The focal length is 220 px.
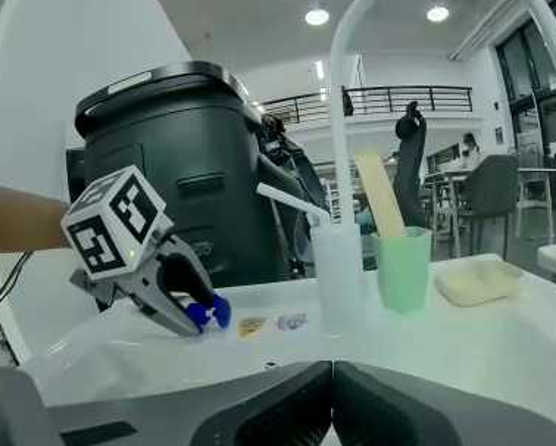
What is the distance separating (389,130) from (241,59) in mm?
4205

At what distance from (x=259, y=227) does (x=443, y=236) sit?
2222mm

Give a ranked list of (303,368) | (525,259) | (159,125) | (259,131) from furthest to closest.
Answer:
(525,259) > (259,131) > (159,125) > (303,368)

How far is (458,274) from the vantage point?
9.02 inches

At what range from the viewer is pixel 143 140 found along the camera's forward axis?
0.574 m

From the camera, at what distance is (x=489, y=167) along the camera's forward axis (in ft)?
3.238

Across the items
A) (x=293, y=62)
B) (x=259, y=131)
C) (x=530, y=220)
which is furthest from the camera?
(x=293, y=62)

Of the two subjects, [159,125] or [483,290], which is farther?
[159,125]

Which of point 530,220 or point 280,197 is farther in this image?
point 530,220

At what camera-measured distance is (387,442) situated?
4.8 centimetres

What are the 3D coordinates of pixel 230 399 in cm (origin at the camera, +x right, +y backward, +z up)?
(-2.0, -6.5, -6.0)

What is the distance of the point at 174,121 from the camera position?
1.891 feet

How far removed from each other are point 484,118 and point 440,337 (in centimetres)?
693.3

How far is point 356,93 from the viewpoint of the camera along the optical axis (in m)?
5.447

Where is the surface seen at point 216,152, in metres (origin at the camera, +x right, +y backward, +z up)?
(-0.163, -0.594, 0.186)

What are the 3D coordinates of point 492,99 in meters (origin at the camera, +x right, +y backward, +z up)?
(4.975, -3.624, 3.359)

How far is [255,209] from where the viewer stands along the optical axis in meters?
0.635

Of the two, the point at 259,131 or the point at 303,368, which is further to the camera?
the point at 259,131

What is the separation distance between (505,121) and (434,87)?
6.820 feet

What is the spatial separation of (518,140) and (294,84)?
18.910 ft

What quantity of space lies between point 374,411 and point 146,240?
233mm

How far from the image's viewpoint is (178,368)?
0.235 metres

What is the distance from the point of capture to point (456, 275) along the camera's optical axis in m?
0.228
